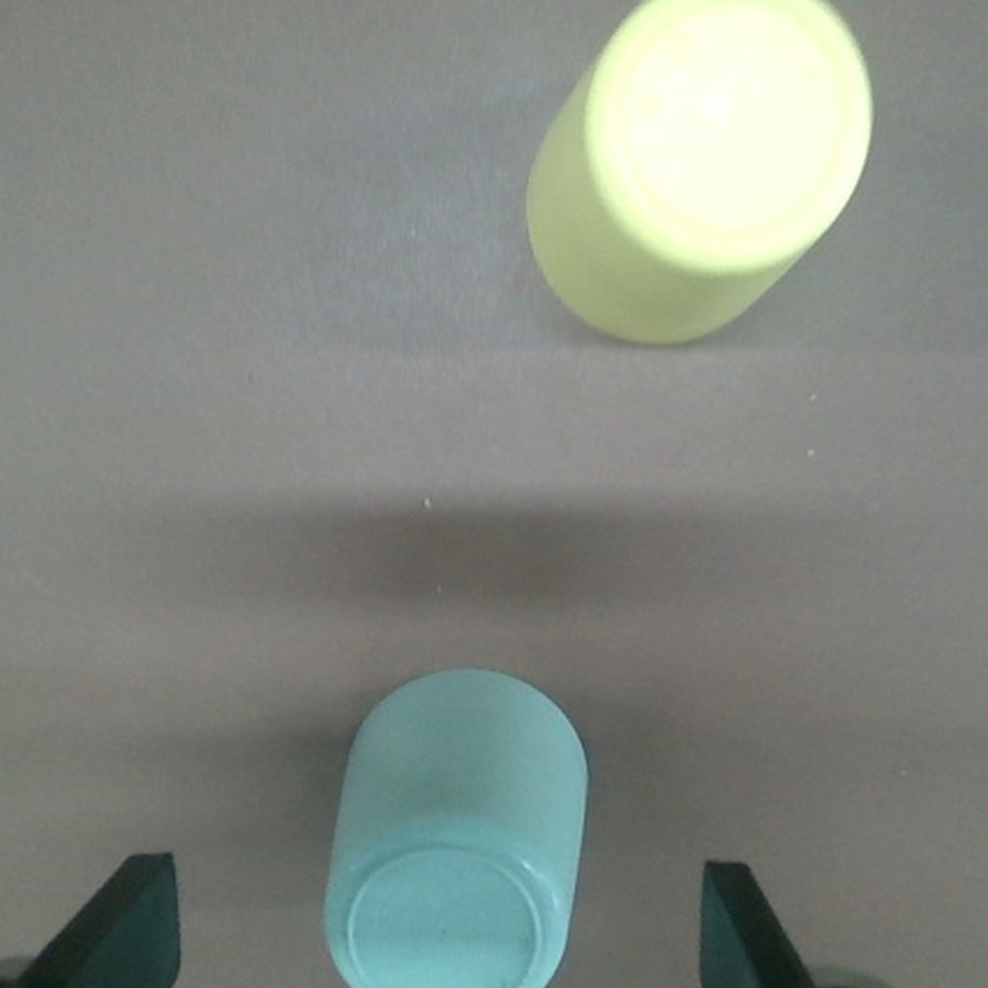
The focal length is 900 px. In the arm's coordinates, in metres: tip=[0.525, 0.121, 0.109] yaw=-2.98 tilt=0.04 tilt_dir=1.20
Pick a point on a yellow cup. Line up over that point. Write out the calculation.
Yellow cup: at (702, 155)
Where the gripper would land: (461, 786)
Gap right in the picture: about 0.050 m
Gap up in the picture: about 0.135 m
Picture right, in the arm's axes = (cos(yaw), sin(yaw)) = (cos(-2.98), sin(-2.98)) = (-0.987, -0.161)
Picture up, in the arm's axes = (-sin(yaw), cos(yaw)) = (0.161, -0.987)
Move = gap right * picture right + gap up * picture up = 0.050 * (-0.987, -0.161) + 0.135 * (0.161, -0.987) = (-0.028, -0.141) m
New position = tip + move = (0.525, 0.121) + (-0.028, -0.141) = (0.497, -0.020) m
Length of the move = sqrt((-0.028)^2 + (-0.141)^2) = 0.144 m
Lined up before moving (within 0.02 m)? 0.144 >= 0.02, so no
